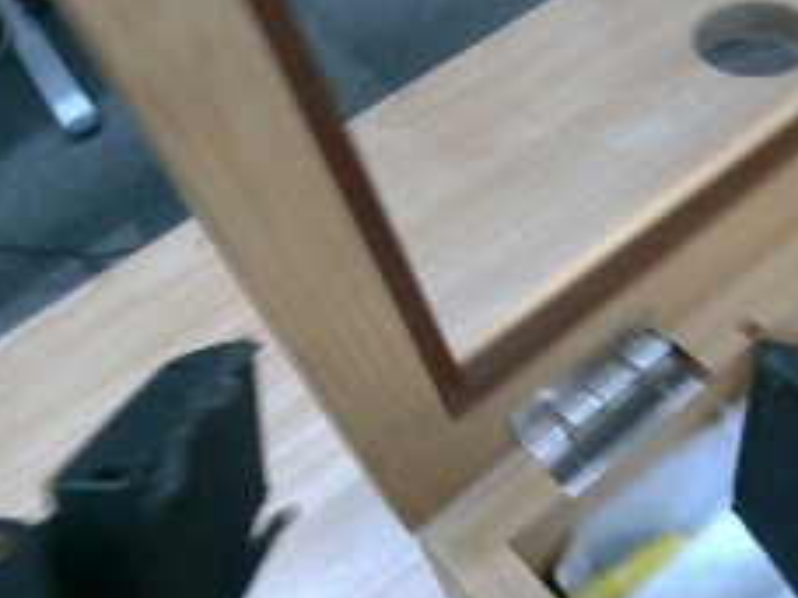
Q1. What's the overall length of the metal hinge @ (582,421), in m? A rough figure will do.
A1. 0.04 meters.

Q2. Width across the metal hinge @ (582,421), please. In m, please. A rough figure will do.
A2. 0.02 meters.

